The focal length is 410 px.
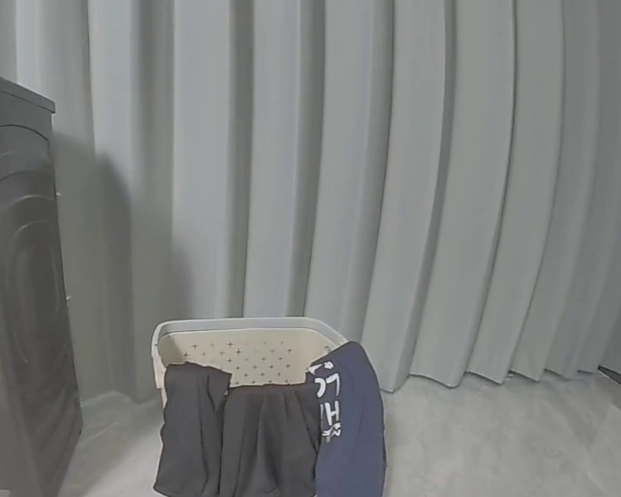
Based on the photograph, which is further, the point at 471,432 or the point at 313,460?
the point at 471,432

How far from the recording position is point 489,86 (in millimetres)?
1257

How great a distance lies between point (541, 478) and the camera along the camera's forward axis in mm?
984

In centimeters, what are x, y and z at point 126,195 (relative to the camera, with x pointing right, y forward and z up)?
(-44.6, 97.0, 14.8)

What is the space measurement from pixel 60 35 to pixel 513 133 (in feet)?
4.381

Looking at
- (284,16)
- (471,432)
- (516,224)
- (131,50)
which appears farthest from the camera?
(516,224)

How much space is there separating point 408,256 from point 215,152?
0.628 metres

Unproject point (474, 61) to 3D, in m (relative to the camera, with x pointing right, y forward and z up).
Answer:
(0.512, 1.259, 0.573)

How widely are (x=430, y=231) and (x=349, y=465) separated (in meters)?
0.769

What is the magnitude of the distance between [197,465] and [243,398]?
13.5cm

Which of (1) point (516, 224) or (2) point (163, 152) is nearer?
(2) point (163, 152)

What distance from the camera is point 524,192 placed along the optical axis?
4.532ft

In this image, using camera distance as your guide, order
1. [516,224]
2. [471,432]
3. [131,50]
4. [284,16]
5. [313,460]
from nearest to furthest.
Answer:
[313,460]
[131,50]
[284,16]
[471,432]
[516,224]

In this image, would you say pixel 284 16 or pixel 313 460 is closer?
pixel 313 460

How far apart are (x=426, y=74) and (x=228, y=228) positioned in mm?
704

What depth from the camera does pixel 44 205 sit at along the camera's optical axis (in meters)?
0.727

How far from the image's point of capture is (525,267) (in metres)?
1.409

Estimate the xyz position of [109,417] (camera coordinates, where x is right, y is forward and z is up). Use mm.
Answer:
(-551, 984, -462)

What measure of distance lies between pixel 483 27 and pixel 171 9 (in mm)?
891

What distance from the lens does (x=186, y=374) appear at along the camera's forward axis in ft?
1.946

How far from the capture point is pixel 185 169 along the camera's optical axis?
108.0cm

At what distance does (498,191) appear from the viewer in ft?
4.242

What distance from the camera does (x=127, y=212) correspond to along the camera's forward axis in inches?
38.42
